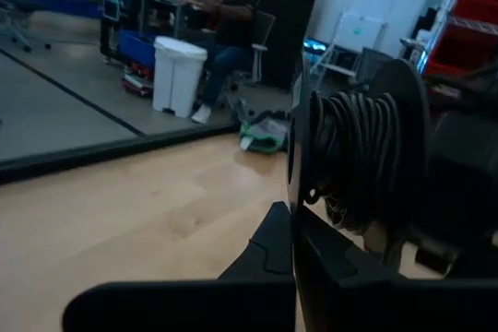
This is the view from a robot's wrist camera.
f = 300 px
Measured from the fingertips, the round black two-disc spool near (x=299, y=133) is 33 mm away.
